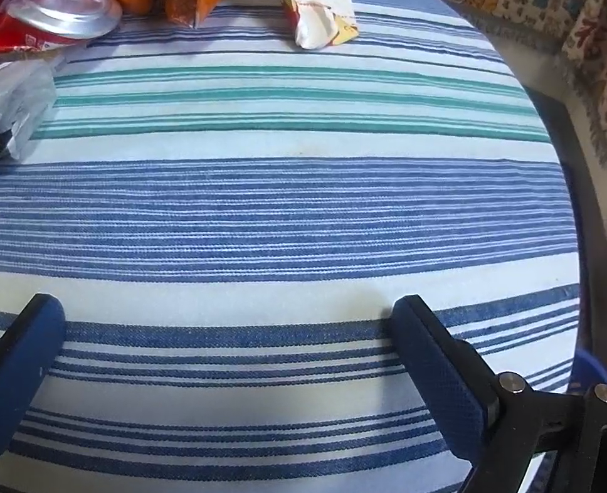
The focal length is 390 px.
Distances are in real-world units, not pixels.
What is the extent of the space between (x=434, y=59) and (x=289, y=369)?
0.609 feet

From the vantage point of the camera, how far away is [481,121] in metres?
0.17

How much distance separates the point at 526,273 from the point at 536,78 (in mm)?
974

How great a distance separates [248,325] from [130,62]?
0.477ft

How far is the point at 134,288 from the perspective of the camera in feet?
0.36

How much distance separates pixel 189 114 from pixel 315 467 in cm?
14.0

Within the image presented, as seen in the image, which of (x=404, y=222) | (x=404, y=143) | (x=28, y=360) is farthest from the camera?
(x=404, y=143)

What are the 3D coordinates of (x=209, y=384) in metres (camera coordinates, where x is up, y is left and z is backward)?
(-0.039, 0.024, -0.100)

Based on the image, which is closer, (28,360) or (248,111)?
(28,360)

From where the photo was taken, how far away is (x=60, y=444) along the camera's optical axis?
8.2cm

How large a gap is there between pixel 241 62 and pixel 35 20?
0.340 ft

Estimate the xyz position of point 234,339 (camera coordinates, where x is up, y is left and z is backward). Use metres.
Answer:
(-0.027, 0.019, -0.108)

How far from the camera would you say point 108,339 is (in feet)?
0.33

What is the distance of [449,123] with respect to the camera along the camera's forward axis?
0.17 meters

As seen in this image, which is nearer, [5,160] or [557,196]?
[5,160]

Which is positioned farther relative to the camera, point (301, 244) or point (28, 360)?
point (301, 244)

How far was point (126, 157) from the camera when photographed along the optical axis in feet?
0.44

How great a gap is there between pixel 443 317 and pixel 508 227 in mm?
52

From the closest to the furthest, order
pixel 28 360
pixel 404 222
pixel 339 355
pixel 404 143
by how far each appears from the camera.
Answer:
pixel 28 360 < pixel 339 355 < pixel 404 222 < pixel 404 143

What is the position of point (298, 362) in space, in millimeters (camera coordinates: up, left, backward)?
(-33, 1, -108)

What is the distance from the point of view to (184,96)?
15.7cm

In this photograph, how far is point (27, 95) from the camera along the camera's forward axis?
0.378ft

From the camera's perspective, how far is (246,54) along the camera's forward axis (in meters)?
0.18
